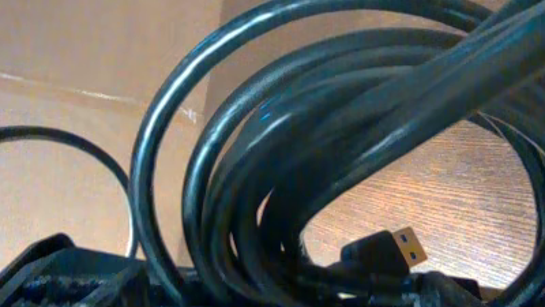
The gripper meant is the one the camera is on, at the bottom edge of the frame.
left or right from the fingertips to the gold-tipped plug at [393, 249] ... right
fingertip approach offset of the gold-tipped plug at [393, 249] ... 3.5 centimetres
